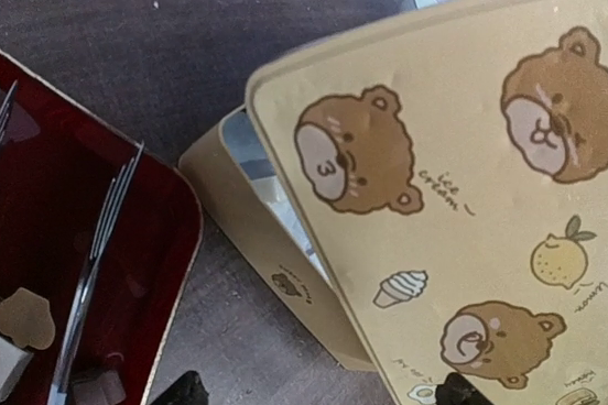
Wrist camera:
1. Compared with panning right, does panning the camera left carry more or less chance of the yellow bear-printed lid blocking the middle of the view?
less
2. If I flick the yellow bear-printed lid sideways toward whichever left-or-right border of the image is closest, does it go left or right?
right
